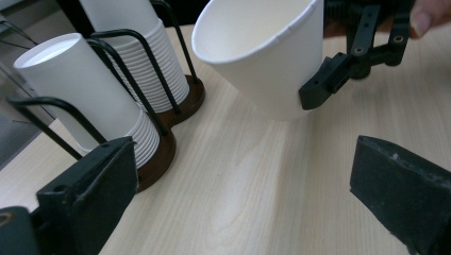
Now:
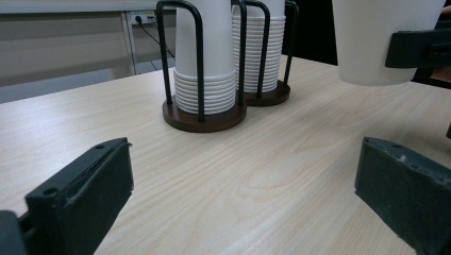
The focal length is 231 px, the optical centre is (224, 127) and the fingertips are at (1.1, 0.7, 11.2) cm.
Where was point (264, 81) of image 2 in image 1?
[174, 94]
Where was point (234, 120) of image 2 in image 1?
[168, 158]
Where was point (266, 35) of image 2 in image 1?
[151, 54]
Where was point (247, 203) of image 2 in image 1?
[219, 254]
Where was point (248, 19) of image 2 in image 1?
[120, 51]
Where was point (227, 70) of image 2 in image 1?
[134, 119]
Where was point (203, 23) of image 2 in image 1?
[78, 107]
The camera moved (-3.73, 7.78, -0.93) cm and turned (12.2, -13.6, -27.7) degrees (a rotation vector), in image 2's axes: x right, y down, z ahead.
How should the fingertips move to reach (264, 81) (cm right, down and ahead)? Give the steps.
Same point in image 1: (174, 94)
Lens distortion: small
Without the rotation = (174, 94) rotated by (-12.2, 13.6, 27.7) degrees = (237, 136)
Parallax in y = 136 - 81 = 55 px
Pixels from centre = 136 - 127 = 9 px
Depth = (focal length · move down - pixels from centre · move ahead) / parallax = (231 · 7.78 - 9 · (-0.93)) / 55 = (1797.18 - (-8.37)) / 55 = 1805.55 / 55 = 32.8 cm
Right of the camera = (x - centre x) · depth / focal length = (264 - 224) · 32.8 / 231 = 5.7 cm
Down from the camera = (y - centre y) · depth / focal length = (81 - 127) · 32.8 / 231 = -6.5 cm
From the fingertips = (right, down, depth) - fingertips = (5.7, -6.5, 32.8) - (1.1, 0.7, 11.2) = (4.6, -7.2, 21.6) cm
Between the fingers? no
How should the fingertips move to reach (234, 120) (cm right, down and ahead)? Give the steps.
Same point in image 1: (168, 158)
Lens distortion: small
Without the rotation = (168, 158) rotated by (-12.2, 13.6, 27.7) degrees = (201, 189)
Parallax in y = 189 - 120 = 69 px
Pixels from centre = 189 - 127 = 62 px
Depth = (focal length · move down - pixels from centre · move ahead) / parallax = (231 · 7.78 - 62 · (-0.93)) / 69 = (1797.18 - (-57.66)) / 69 = 1854.84 / 69 = 26.9 cm
Right of the camera = (x - centre x) · depth / focal length = (234 - 224) · 26.9 / 231 = 1.2 cm
Down from the camera = (y - centre y) · depth / focal length = (120 - 127) · 26.9 / 231 = -0.8 cm
From the fingertips = (right, down, depth) - fingertips = (1.2, -0.8, 26.9) - (1.1, 0.7, 11.2) = (0.1, -1.5, 15.7) cm
Between the fingers? no
